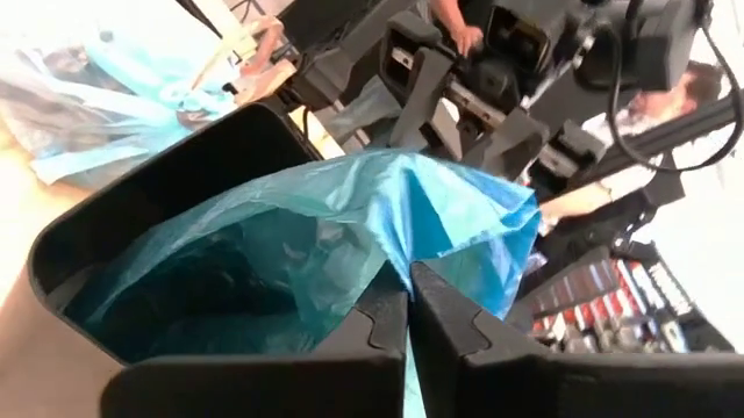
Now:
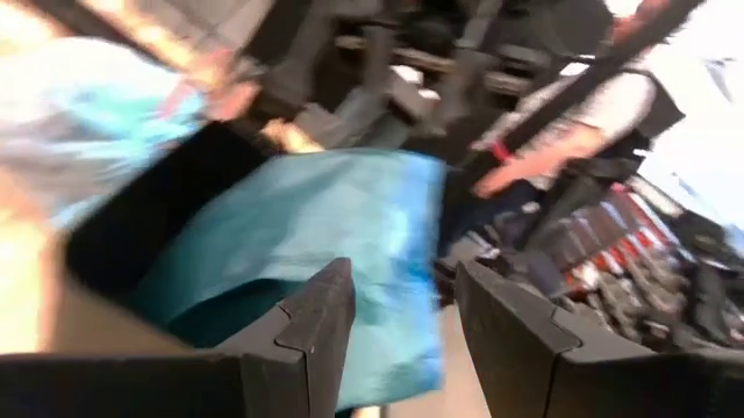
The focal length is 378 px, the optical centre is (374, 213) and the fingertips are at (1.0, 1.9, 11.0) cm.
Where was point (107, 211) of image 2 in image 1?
[118, 188]
